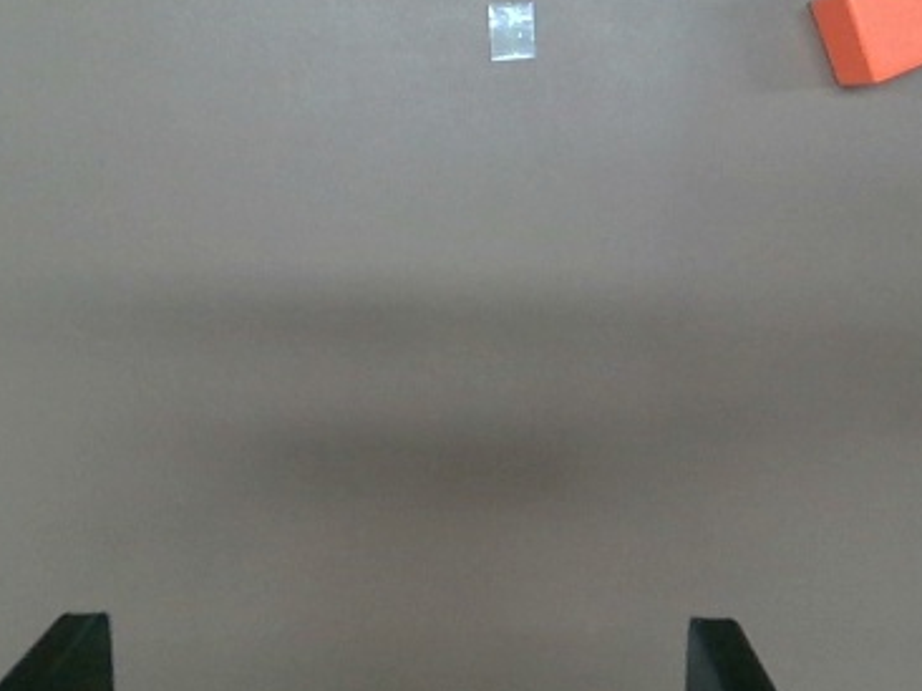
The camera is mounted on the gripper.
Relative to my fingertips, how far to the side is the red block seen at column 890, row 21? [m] Just about 0.223 m to the right.
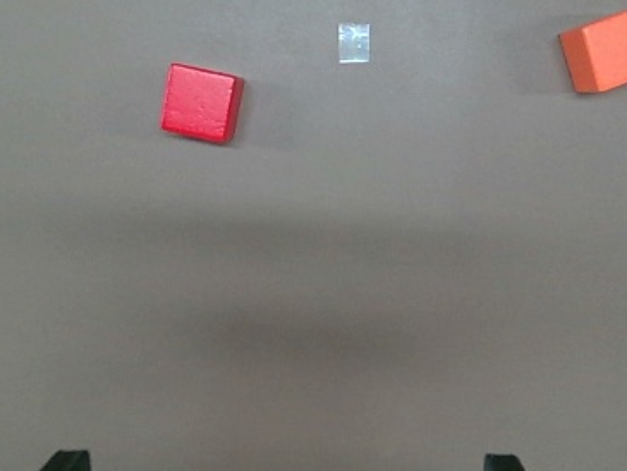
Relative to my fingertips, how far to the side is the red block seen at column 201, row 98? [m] Just about 0.087 m to the left.
